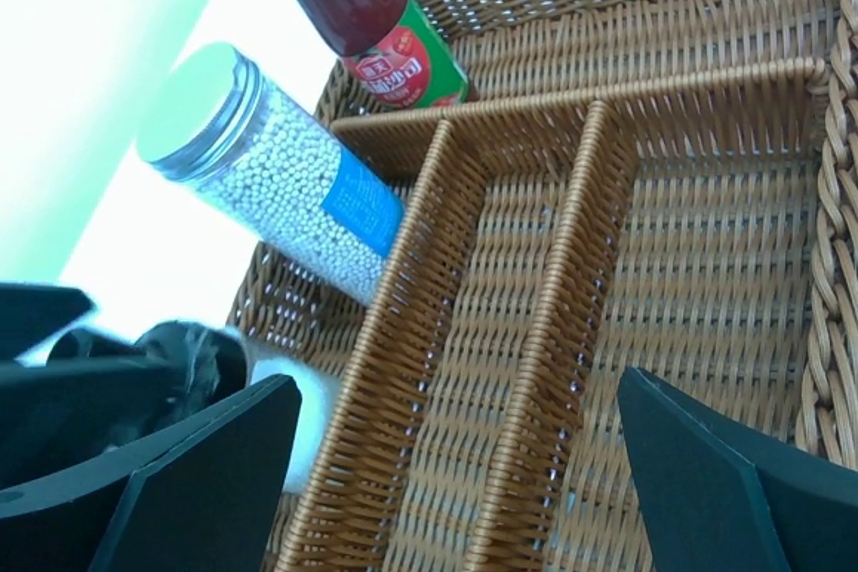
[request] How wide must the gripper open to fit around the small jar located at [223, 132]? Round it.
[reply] 5 cm
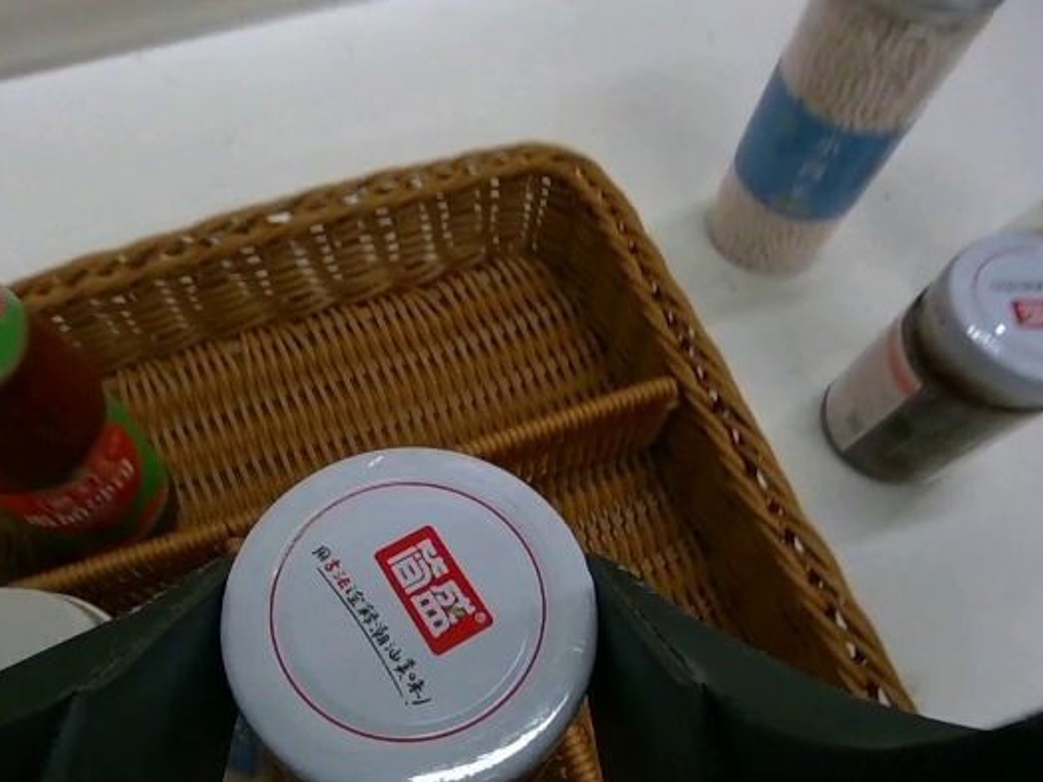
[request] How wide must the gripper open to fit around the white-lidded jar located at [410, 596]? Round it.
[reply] 6 cm
